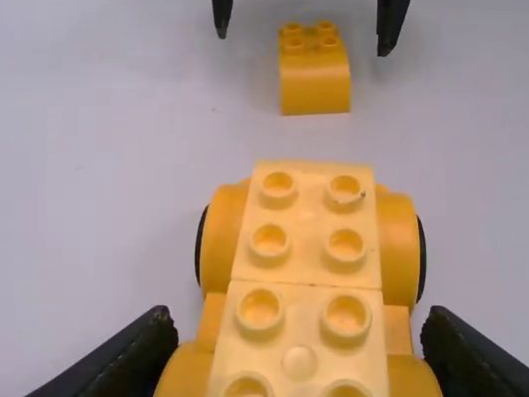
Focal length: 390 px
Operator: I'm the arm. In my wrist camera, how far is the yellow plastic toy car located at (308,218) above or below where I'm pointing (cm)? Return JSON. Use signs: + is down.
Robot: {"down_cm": -2.6}
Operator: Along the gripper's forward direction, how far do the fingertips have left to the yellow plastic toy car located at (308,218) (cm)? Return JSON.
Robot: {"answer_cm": 0.8}
